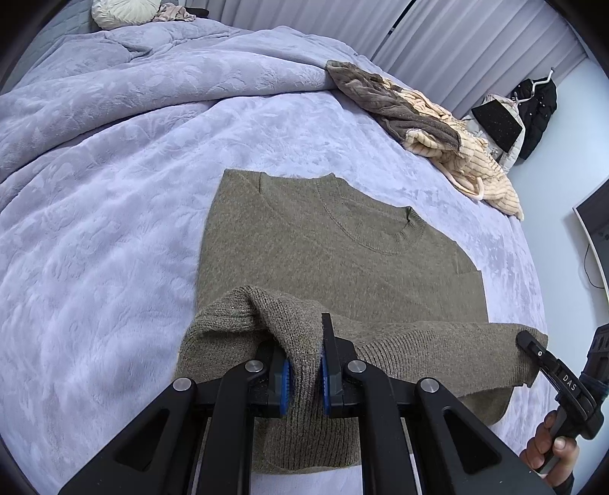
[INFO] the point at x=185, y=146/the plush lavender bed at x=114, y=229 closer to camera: the plush lavender bed at x=114, y=229
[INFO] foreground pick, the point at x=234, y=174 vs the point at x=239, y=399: the point at x=239, y=399
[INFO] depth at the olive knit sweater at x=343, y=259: 25.7 centimetres
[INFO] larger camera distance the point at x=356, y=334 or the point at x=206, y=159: the point at x=206, y=159
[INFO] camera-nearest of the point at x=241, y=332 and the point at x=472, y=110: the point at x=241, y=332
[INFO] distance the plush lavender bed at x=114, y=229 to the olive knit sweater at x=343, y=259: 24.8 centimetres
